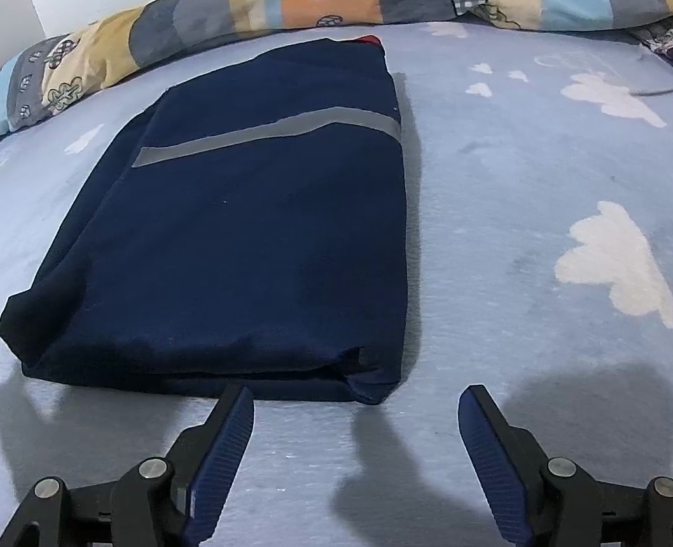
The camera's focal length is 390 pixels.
From the camera, how far is the point at (439, 369)? Measure in cm. Return JSON.
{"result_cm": 18.8}

Which sits further from the lens, the point at (291, 474) or the point at (322, 174)? Return JSON.
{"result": "point at (322, 174)"}

Any idea how far the point at (486, 130) is from the point at (439, 369)? Measure in cm. Return JSON.
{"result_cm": 22.8}

Distance to the point at (486, 130) exceeds distance to the point at (337, 293) by how much? Measure in cm. Return JSON.
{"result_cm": 13.2}

What's the camera's distance to the point at (410, 98)? Measure in cm. Return JSON.
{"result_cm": 36.8}

Distance of the point at (20, 219) from camera < 30 centimetres? Return JSON.
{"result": false}

Work out how far the point at (20, 219) is from the point at (322, 174). Measure in cm. Return JSON.
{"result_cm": 43.9}

